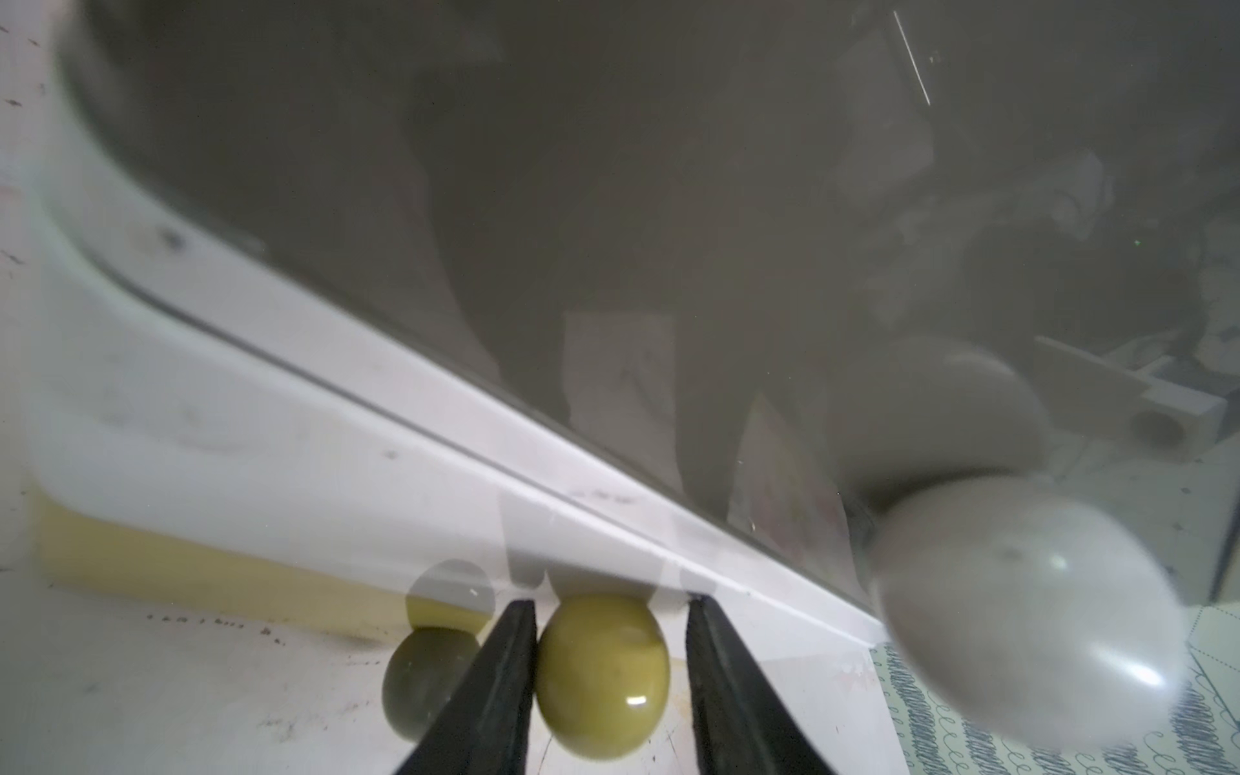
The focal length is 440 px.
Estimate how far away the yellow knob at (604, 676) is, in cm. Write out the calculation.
Real size ≈ 2.6 cm
Opposite edges: (536, 672), (669, 681)
Size in the image = √((669 - 536)² + (681 - 672)²) = 133 px
Distance = focal length × real size / size in the image = 440 × 2.6 / 133 = 8.6 cm
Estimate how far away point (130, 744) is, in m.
0.11
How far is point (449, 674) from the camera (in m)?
0.12
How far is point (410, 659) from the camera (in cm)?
12.1
